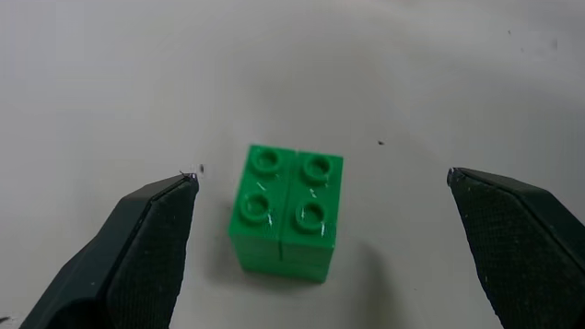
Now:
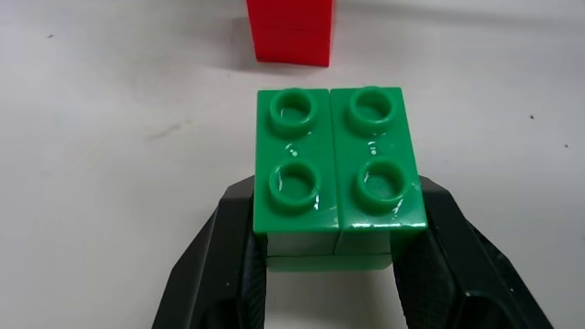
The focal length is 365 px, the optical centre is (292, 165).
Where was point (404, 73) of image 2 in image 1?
out of view
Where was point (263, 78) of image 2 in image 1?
out of view
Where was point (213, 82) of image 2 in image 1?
out of view
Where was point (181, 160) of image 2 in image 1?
out of view
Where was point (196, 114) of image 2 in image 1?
out of view
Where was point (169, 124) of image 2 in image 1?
out of view
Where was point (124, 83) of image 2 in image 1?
out of view
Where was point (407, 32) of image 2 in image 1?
out of view
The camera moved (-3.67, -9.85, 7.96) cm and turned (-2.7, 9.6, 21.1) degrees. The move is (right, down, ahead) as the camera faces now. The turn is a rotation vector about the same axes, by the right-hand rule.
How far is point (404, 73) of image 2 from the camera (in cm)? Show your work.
Same point in image 1: out of view, so can't triangulate
Estimated depth ≈ 14.2 cm
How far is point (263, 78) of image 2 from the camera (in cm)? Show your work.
Same point in image 1: out of view, so can't triangulate
Estimated depth ≈ 14.5 cm
